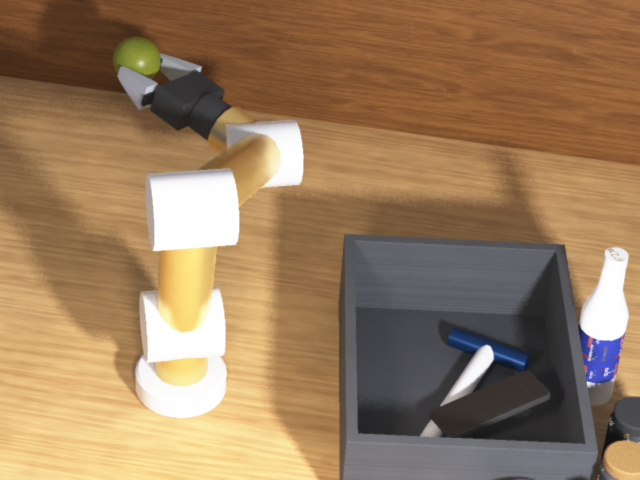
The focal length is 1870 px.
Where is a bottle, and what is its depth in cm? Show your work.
Location: (604, 327)
Edge pixels: (579, 321), (625, 330)
Span in pixels = √((625 − 579)² + (330 − 321)²) = 47 px
Physical span ≈ 6.0 cm
Distance from the camera = focal length × physical span ÷ span in pixels = 1870 × 6.0 ÷ 47 = 238.7 cm
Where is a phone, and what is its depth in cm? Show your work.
Location: (489, 405)
Edge pixels: (438, 427), (541, 383)
Span in pixels = √((541 − 438)² + (427 − 383)²) = 112 px
Physical span ≈ 14.7 cm
Distance from the camera = focal length × physical span ÷ span in pixels = 1870 × 14.7 ÷ 112 = 245.4 cm
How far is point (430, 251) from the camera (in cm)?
253.7
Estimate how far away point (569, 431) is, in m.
2.36
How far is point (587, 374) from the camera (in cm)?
244.2
